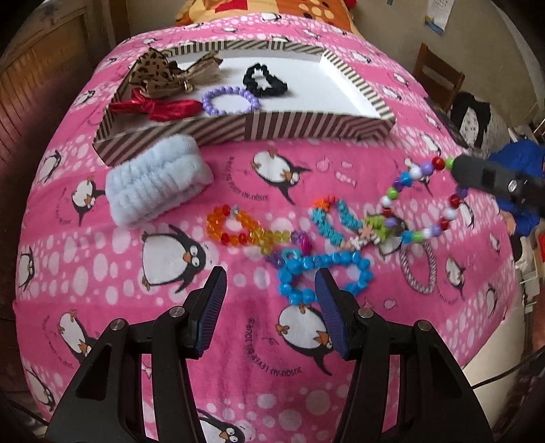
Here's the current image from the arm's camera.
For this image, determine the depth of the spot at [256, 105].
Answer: 21 centimetres
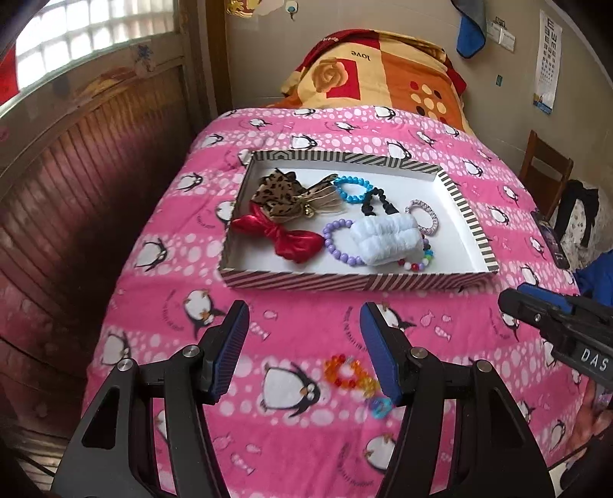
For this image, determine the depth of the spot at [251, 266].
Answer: 26 centimetres
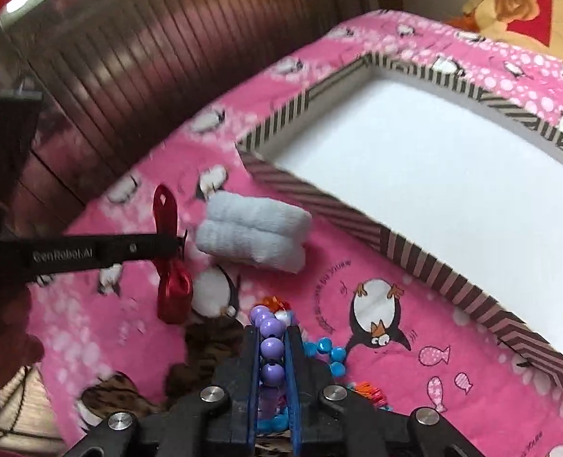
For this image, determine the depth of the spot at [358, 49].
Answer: 37 centimetres
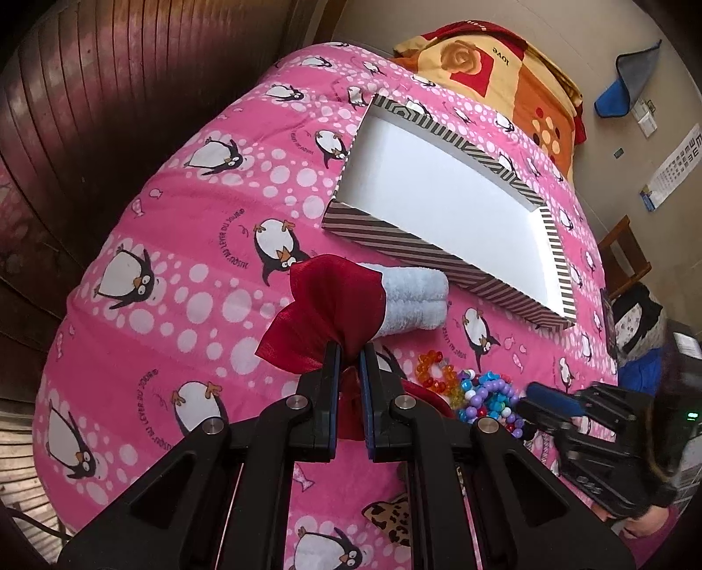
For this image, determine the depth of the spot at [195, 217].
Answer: 18 centimetres
